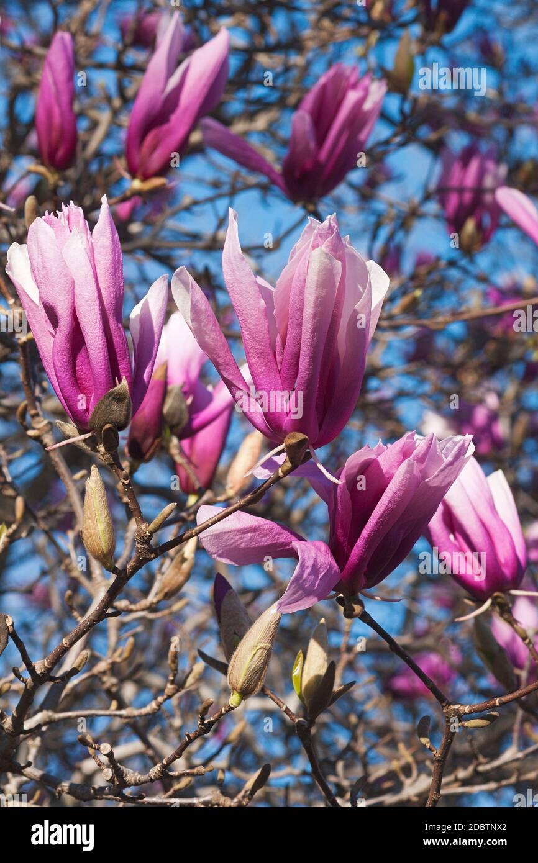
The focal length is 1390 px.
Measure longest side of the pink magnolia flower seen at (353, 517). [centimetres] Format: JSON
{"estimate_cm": 9.6}

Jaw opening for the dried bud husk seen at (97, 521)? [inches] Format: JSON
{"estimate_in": 0.4}

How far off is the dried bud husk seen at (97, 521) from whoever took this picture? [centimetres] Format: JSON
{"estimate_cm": 50.0}

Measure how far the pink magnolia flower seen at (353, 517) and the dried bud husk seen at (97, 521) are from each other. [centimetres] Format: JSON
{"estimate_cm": 9.2}

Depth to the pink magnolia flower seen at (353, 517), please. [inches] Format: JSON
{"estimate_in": 19.8}

